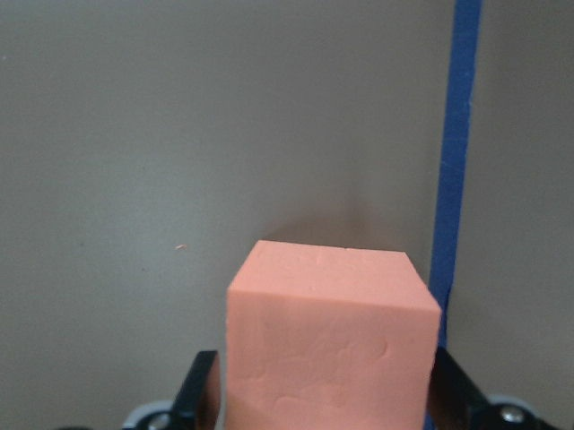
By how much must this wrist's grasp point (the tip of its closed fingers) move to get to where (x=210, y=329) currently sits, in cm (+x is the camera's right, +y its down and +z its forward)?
(-4.7, -0.7, 2.5)

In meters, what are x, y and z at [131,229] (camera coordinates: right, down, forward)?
(-0.067, 0.006, 0.179)

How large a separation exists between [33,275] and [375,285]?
152mm

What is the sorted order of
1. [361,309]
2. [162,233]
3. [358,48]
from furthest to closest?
[162,233]
[358,48]
[361,309]

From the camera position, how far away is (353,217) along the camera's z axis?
17.1 centimetres

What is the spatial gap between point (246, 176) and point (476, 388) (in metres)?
0.111

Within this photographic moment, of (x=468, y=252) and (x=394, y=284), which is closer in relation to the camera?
(x=394, y=284)

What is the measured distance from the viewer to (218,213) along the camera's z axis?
174mm

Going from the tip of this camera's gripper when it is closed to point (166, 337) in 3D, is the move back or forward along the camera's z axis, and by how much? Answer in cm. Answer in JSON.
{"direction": "forward", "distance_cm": 2.8}

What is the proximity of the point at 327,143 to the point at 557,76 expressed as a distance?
89 millimetres

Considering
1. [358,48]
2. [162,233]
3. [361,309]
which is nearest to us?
[361,309]

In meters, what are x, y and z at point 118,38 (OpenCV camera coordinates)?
(-0.066, -0.070, 0.163)

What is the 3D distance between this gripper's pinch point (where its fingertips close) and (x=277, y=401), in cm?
4.2

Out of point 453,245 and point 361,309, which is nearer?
point 361,309

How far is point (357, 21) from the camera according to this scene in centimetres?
15.6

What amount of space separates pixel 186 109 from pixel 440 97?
0.099 m

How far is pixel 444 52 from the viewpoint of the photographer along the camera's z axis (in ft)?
0.511

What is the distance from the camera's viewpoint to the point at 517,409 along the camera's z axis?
11.2 centimetres

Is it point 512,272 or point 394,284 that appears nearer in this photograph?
point 394,284

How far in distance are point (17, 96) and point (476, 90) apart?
183 millimetres

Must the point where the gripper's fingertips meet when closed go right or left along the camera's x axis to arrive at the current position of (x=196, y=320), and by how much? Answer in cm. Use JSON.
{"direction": "left", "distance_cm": 5.3}

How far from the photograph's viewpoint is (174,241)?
0.178m

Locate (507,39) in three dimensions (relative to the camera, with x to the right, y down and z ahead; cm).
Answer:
(8.1, -6.5, 15.3)

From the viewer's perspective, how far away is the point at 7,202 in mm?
180

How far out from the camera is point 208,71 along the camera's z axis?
16.3cm

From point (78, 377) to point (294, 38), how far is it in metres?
0.180

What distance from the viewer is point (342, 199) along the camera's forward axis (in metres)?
0.170
